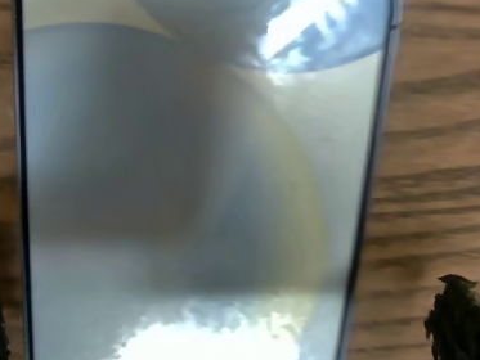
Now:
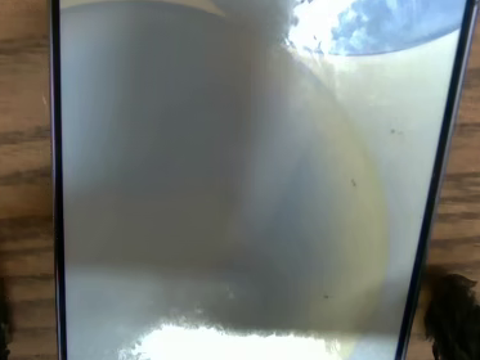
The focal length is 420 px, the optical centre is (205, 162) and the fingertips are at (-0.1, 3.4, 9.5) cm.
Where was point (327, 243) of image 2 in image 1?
[272, 240]
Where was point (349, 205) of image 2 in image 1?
[290, 205]
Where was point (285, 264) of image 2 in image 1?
[234, 260]
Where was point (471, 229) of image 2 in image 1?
[404, 227]
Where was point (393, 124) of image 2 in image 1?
[327, 132]
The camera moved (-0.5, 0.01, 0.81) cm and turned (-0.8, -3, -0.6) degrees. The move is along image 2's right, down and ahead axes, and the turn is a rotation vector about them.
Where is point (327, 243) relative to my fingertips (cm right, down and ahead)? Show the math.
In image 1: (272, 240)
Lens distortion: small
Corrected for the turn = (272, 240) rotated by (0.8, 3, 0.6) degrees = (294, 235)
Shift in x = 294 − 327 = -33 px
Pixels from centre = 294 − 205 = 89 px
Depth = (focal length × move right − pixels from centre × move ahead) / shift = (420 × (-0.5) − 89 × 0.81) / (-33) = (-210 − 72.09) / (-33) = -282.09 / (-33) = 8.5 cm
Right of the camera = (x − centre x) × depth / focal length = (327 − 205) × 8.5 / 420 = 2.5 cm
Down from the camera = (y − centre y) × depth / focal length = (243 − 162) × 8.5 / 420 = 1.6 cm
Offset = (right, down, depth) − fingertips = (2.5, 1.6, 8.5) − (-0.1, 3.4, 9.5) = (2.6, -1.8, -1.0) cm
Between the fingers? no
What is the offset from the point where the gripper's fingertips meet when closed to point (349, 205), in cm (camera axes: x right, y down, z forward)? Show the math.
In image 1: (290, 205)
Lens distortion: small
Corrected for the turn = (290, 205) rotated by (0.8, 3, 0.6) degrees = (313, 201)
Shift in x = 313 − 349 = -36 px
Pixels from centre = 313 − 205 = 108 px
Depth = (focal length × move right − pixels from centre × move ahead) / shift = (420 × (-0.5) − 108 × 0.81) / (-36) = (-210 − 87.48) / (-36) = -297.48 / (-36) = 8.3 cm
Right of the camera = (x − centre x) × depth / focal length = (349 − 205) × 8.3 / 420 = 2.8 cm
Down from the camera = (y − centre y) × depth / focal length = (205 − 162) × 8.3 / 420 = 0.8 cm
Offset = (right, down, depth) − fingertips = (2.8, 0.8, 8.3) − (-0.1, 3.4, 9.5) = (2.9, -2.6, -1.2) cm
Between the fingers? no
